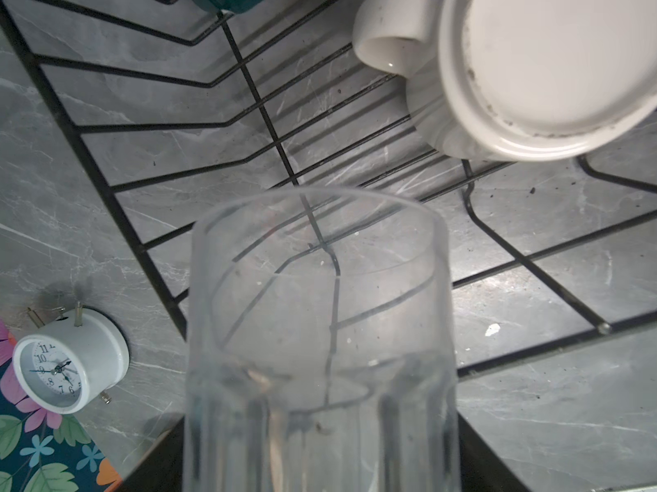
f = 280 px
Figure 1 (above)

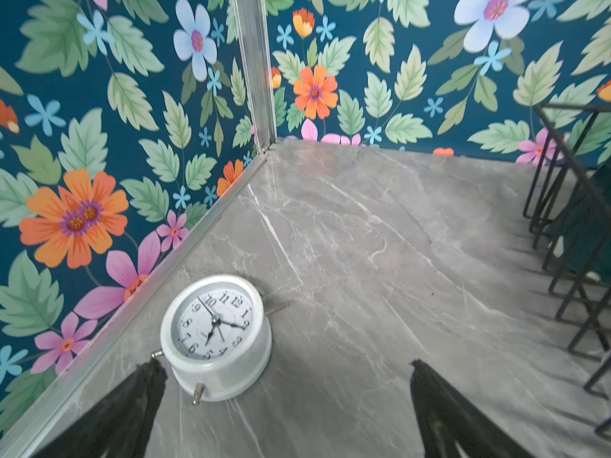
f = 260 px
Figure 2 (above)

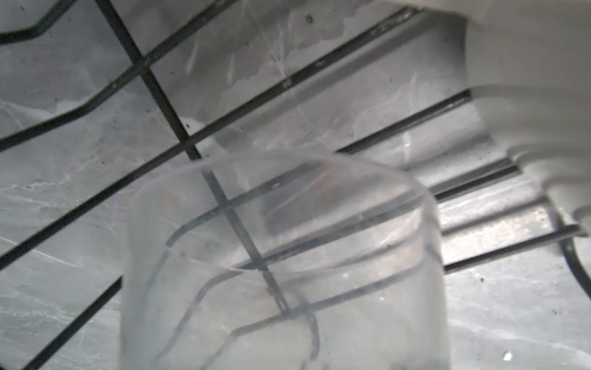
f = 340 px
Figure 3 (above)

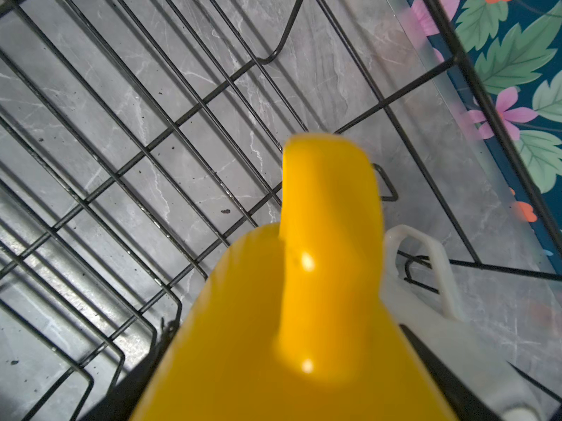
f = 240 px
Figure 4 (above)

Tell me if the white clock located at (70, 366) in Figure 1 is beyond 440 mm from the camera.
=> No.
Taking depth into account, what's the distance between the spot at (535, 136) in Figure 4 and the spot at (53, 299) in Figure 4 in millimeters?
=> 445
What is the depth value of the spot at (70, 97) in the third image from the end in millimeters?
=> 227
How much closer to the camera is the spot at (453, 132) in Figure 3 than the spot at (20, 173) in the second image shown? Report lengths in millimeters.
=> 78
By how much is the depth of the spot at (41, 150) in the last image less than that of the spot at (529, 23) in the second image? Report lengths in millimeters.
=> 190
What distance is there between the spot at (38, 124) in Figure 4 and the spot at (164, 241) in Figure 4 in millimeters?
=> 111
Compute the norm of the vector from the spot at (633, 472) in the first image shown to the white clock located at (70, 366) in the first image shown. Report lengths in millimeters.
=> 528
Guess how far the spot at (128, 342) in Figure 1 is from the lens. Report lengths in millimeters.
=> 288
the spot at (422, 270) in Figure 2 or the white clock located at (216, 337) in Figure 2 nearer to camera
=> white clock located at (216, 337) in Figure 2
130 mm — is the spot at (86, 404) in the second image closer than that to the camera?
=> No.
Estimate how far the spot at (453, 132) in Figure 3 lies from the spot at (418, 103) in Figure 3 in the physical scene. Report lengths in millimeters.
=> 16
